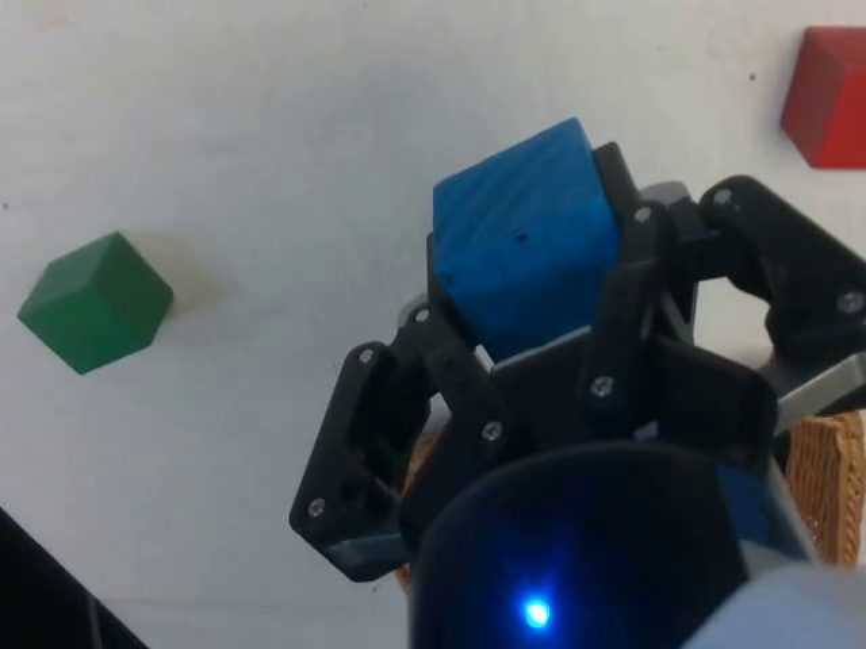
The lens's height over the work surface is 383 millimetres.
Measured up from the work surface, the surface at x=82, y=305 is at 51 millimetres.
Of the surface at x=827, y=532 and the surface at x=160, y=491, the surface at x=160, y=491 is lower.
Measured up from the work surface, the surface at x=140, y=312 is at 35 millimetres.
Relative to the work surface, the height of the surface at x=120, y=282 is 30 millimetres.
